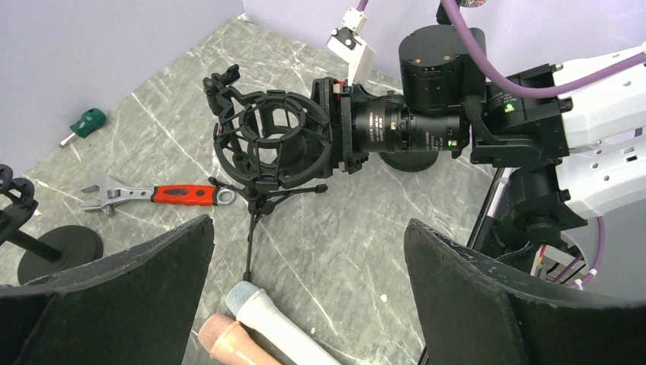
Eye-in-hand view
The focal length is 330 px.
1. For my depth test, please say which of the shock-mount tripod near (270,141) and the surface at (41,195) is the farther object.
The more distant is the surface at (41,195).
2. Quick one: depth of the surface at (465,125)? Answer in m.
The depth is 0.298 m.
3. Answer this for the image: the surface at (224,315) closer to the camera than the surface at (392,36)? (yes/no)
Yes
